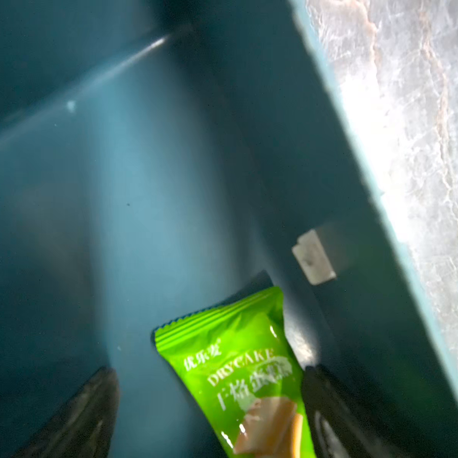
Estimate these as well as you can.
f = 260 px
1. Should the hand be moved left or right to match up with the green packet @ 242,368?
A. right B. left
A
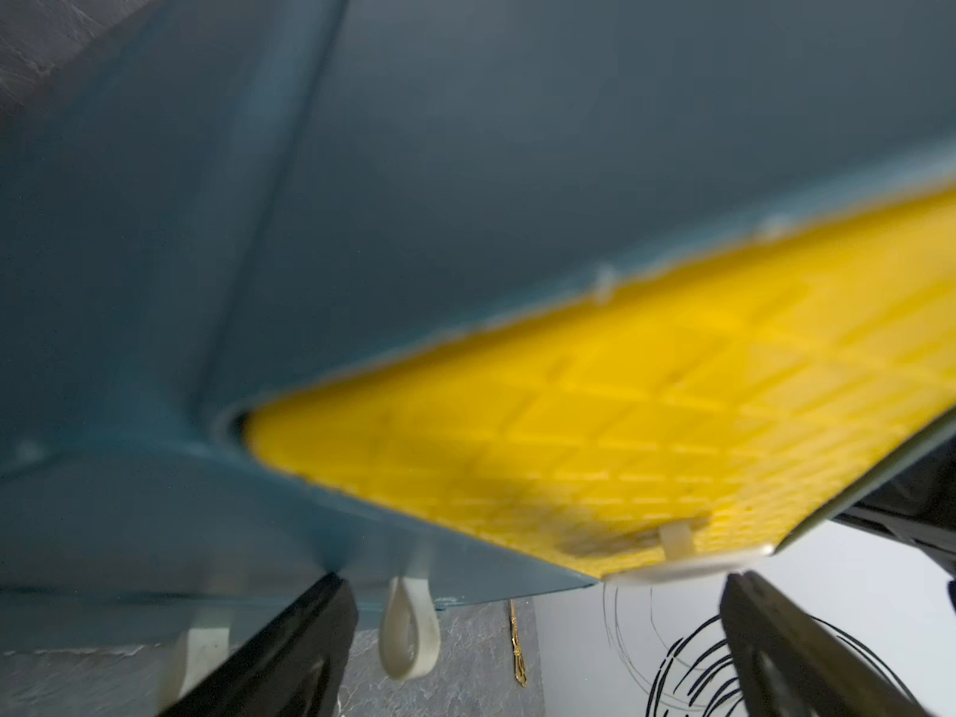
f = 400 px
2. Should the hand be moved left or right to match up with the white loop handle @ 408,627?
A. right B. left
B
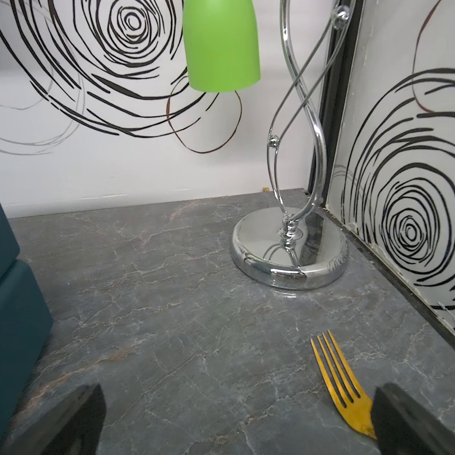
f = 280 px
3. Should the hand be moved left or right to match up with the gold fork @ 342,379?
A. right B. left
A
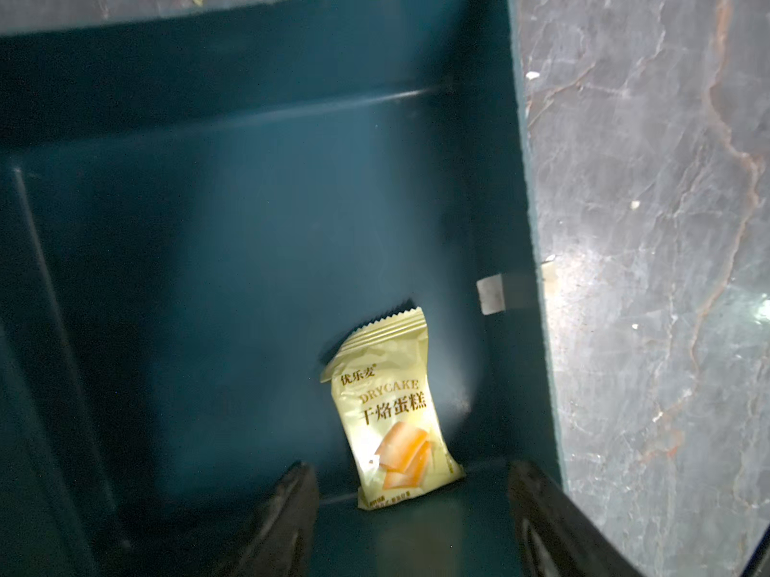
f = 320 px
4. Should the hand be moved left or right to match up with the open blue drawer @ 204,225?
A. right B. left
B
